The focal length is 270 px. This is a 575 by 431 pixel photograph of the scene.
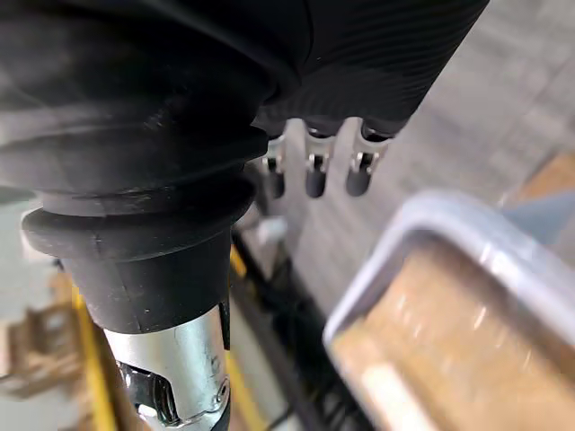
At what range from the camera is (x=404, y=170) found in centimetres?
78.5

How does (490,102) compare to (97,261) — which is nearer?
(97,261)

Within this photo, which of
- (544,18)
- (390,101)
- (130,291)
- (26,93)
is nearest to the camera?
(26,93)

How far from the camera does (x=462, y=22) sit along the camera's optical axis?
0.07m

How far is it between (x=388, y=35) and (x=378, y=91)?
22 mm

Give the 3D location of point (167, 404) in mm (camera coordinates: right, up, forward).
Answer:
(-34, -55, 84)

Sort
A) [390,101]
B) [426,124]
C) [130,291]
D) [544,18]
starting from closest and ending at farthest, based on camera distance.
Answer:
[130,291], [390,101], [544,18], [426,124]

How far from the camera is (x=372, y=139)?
5.30 inches

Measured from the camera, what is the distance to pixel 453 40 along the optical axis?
0.258 ft

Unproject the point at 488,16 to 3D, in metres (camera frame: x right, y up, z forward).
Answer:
(0.402, 0.406, 0.508)

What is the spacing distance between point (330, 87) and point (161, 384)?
0.10m

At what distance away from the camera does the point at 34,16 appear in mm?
39

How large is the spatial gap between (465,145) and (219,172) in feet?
2.42

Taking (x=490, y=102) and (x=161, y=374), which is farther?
(x=490, y=102)

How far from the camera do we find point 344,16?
0.06m

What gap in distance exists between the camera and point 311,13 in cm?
5.8

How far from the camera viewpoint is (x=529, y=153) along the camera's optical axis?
52.7 centimetres

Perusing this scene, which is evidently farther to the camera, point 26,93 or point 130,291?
point 130,291

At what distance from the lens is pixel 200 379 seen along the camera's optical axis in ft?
0.29

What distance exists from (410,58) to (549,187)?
474mm

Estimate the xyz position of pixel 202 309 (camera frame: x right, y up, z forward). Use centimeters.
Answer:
(-2.2, -2.4, 8.0)
